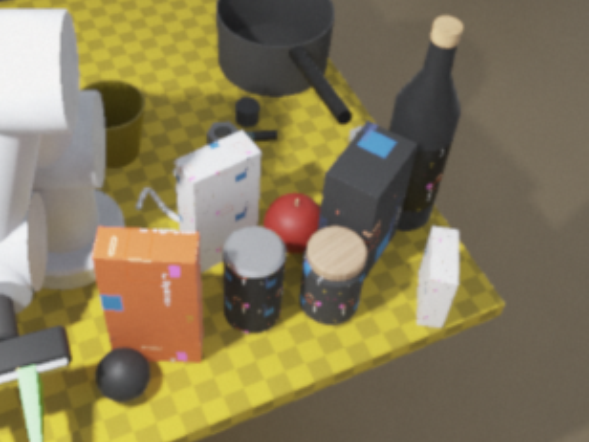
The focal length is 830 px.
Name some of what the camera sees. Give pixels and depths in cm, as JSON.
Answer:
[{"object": "cup", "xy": [115, 113], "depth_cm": 110.7}, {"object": "box", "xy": [368, 188], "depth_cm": 87.9}, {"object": "bottle", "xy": [429, 121], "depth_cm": 90.8}]

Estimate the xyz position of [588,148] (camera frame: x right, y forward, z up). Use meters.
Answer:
(0.793, 2.218, 0.196)

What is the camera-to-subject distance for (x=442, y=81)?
0.887 meters

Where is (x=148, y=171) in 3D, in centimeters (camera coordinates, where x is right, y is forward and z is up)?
(-19.2, 109.5, 6.5)

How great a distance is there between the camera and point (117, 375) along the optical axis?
85.6 cm

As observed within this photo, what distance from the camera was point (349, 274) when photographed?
2.917 feet

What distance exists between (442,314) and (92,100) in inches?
17.76

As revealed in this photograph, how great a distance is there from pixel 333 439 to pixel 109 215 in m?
0.854

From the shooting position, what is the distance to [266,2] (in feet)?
4.134

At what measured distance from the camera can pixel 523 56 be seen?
2.439m

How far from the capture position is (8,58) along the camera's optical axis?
64.7 centimetres

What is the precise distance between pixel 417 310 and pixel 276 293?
0.599ft

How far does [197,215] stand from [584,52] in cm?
190.6

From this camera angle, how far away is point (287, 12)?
1.271m

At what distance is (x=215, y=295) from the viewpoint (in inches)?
38.72
